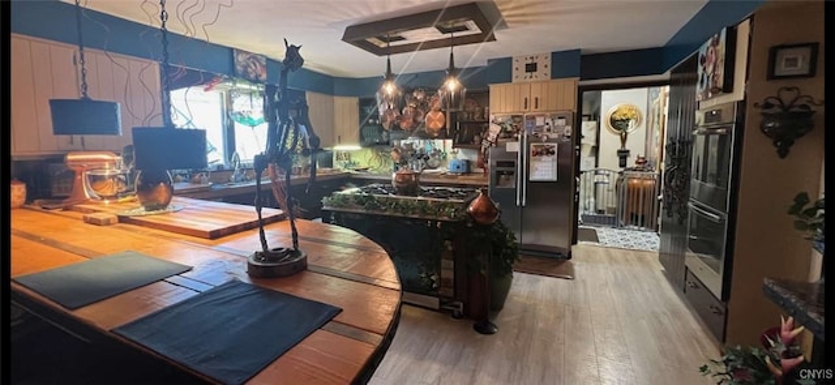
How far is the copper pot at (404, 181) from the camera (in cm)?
310.6
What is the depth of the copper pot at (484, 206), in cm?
258.2
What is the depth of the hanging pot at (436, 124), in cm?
417.2
